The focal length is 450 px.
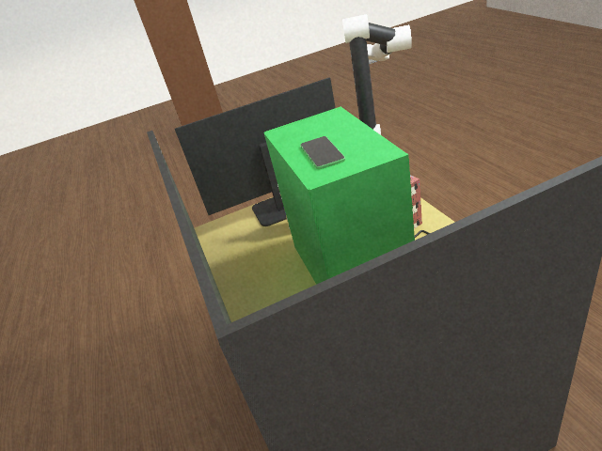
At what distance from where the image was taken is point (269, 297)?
52.18 inches

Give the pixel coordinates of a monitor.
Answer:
[242,149]

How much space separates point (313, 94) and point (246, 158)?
1.041ft

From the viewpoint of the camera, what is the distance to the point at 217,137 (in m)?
1.482

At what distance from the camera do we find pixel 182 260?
263.2cm

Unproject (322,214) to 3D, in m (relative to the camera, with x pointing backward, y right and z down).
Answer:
(-0.996, 0.047, -0.024)

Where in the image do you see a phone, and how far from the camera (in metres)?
[322, 152], 1.066 metres

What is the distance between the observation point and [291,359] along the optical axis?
736mm

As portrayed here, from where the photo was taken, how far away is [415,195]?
1.382 m

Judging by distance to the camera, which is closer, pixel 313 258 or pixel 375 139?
pixel 375 139

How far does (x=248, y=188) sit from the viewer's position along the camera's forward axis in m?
1.615

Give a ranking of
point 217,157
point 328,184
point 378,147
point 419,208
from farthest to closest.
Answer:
point 217,157 → point 419,208 → point 378,147 → point 328,184

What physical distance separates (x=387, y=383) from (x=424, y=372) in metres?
0.090

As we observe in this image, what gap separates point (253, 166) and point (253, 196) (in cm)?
11.9

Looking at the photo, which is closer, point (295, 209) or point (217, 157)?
point (295, 209)

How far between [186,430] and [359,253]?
112.6 centimetres

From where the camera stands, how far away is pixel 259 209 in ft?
5.643

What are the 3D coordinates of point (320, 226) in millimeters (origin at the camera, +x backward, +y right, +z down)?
(-1011, 44, 3)

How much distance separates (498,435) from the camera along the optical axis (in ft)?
3.946
